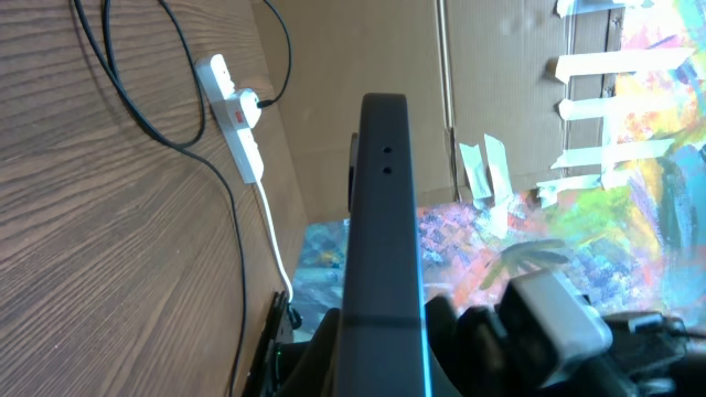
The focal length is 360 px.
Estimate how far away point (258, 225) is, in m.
0.638
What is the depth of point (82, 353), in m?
0.250
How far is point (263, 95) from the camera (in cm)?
80.1
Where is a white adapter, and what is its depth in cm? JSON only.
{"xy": [234, 104], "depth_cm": 51.8}
